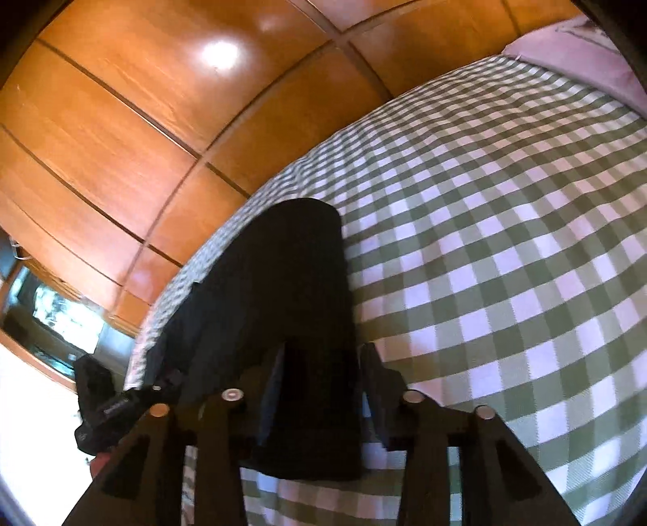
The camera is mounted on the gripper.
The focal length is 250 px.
[request] So how far away from us is pixel <289, 290> in this picture?
[reply] Somewhere near 5.4 inches.
[request] I'd like the distance from the camera to pixel <350, 173>.
[reply] The camera is 11.0 inches from pixel <350, 173>.
[request] what's the real distance the checkered sheet located at <506, 243> to pixel <289, 290>
[reply] About 5.2 inches.
[request] distance camera the checkered sheet located at <506, 243>
[reply] Looks like 4.7 inches.
[request] Find the distance between pixel <398, 154> and the camera.
[reply] I'd say 9.4 inches.
[request] How far is pixel <483, 358> from me, looking through this camera?
[reply] It's about 3.9 inches away.
[request] How much is the distance from pixel <350, 173> to pixel <483, 358>?
[reply] About 9.8 inches.
[request] Which of these two is further from the camera: pixel <409, 286>, pixel <254, 232>?
[reply] It would be pixel <254, 232>.
